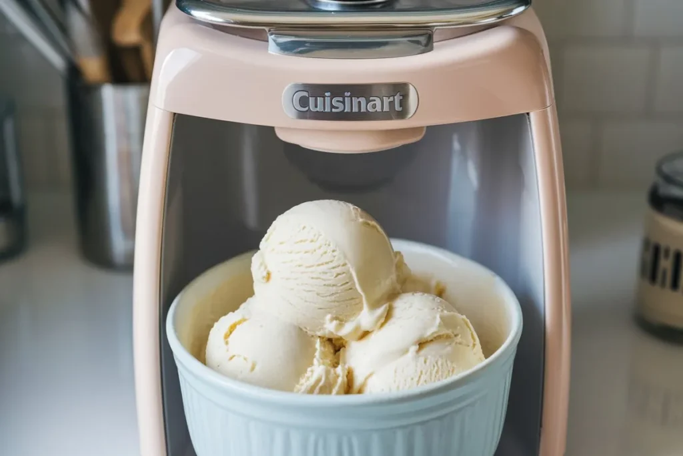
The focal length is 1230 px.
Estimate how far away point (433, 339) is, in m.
0.602
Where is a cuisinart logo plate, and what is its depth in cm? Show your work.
Pixel: (350, 101)
Edge pixels: (282, 101), (416, 101)
Span in pixels = 416 − 282 = 134 px
Actual span ≈ 6.4 cm
Depth = focal length × actual span ÷ span in pixels = 1230 × 6.4 ÷ 134 = 58.7 cm
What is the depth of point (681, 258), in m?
0.748
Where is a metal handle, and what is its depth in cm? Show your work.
Pixel: (349, 43)
Edge pixels: (267, 43), (433, 43)
Span in pixels = 433 − 267 = 166 px
Actual span ≈ 7.9 cm
Depth = focal length × actual span ÷ span in pixels = 1230 × 7.9 ÷ 166 = 58.5 cm
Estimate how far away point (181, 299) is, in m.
0.635
